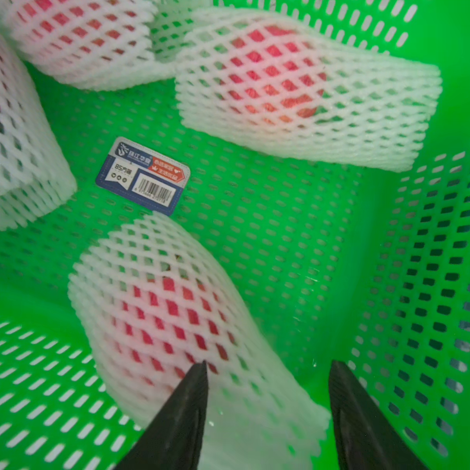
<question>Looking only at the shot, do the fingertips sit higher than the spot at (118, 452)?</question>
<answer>yes</answer>
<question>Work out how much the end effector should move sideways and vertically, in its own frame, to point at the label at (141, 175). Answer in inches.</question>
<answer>left: 3.3, up: 1.5</answer>
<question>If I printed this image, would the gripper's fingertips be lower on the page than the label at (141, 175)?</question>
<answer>yes</answer>
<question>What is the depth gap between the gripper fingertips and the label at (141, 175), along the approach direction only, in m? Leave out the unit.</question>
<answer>0.108</answer>
